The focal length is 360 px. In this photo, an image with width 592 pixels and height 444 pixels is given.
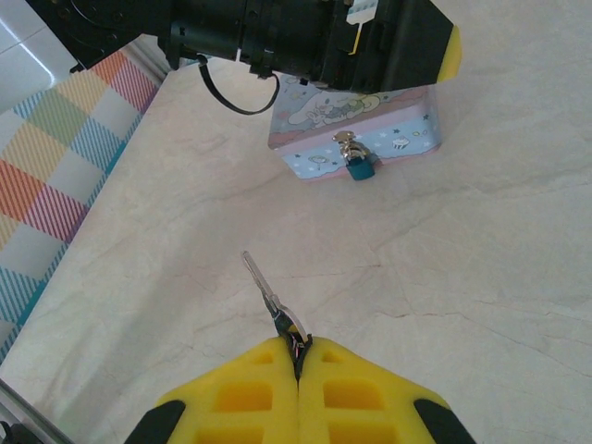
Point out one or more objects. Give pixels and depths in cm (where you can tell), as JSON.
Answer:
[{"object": "pastel cartoon-printed box", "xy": [314, 115], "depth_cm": 38.9}, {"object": "key", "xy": [264, 282]}, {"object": "padlock", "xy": [360, 166], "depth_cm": 39.3}]

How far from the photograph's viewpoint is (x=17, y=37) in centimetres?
19.2

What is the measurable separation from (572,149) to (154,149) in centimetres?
65.5

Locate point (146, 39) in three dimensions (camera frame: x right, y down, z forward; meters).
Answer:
(-0.334, -0.424, 0.831)

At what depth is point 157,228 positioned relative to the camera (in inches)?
22.58

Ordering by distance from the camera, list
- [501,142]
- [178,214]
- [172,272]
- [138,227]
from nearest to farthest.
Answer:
1. [501,142]
2. [172,272]
3. [178,214]
4. [138,227]

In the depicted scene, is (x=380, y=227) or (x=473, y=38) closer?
(x=380, y=227)

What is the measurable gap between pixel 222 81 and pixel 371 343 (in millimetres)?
577

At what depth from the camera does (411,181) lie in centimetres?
37.8

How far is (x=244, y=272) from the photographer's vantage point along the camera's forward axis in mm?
436

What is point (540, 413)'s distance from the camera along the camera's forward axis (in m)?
0.24

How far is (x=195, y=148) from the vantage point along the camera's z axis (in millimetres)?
631

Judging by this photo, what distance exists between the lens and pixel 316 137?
1.223 ft

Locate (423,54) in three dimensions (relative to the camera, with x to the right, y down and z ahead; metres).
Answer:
(0.084, -0.108, 0.230)

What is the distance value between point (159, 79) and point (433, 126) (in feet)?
2.52

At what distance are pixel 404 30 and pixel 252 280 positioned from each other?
29.6 centimetres

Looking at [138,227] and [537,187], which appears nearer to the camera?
[537,187]

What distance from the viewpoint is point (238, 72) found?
2.247 ft
